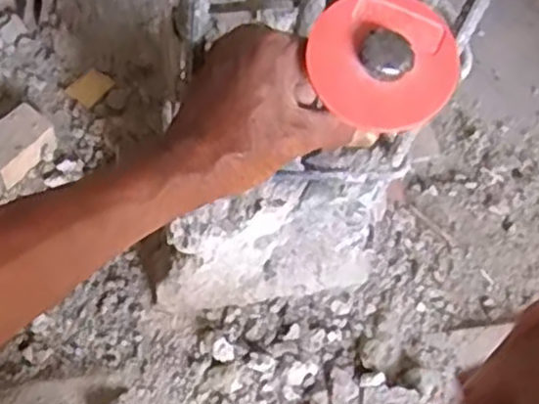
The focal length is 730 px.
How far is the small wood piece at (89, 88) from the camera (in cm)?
86.4
